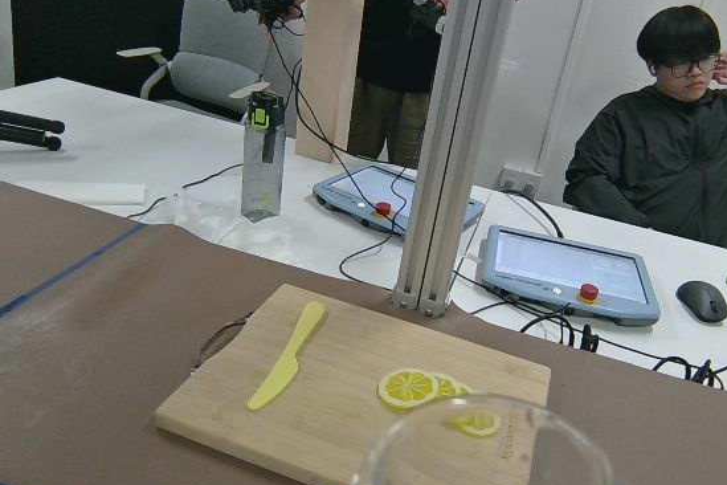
**Question:** Longest visible extent of the bottle? Round it.
**Answer:** Roughly 23 cm at its longest.

**Question:** I'd like to know the distance between the bottle seen at 266,109 and the wooden board seen at 313,436. Round it.
**Answer:** I get 62 cm.

**Question:** open gripper how much for the bottle? Round it.
**Answer:** 6 cm

